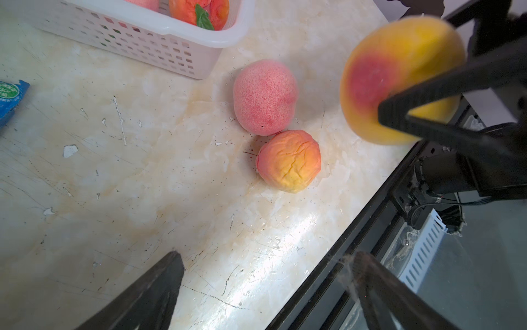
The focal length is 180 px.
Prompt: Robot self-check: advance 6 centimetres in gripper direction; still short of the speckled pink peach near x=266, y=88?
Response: yes

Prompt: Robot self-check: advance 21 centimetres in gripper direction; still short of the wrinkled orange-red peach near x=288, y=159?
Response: no

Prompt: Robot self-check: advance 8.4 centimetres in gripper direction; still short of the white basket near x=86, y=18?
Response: yes

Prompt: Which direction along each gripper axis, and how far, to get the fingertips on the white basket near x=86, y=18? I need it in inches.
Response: left: 6.1; up: 4.6; forward: 5.2

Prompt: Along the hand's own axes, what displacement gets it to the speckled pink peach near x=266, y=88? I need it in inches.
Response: right: 0.1; up: 2.5; forward: 5.4

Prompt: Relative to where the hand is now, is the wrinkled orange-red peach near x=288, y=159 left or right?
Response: right

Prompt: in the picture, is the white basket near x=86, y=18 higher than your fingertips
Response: yes

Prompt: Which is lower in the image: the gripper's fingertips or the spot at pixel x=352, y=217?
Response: the gripper's fingertips

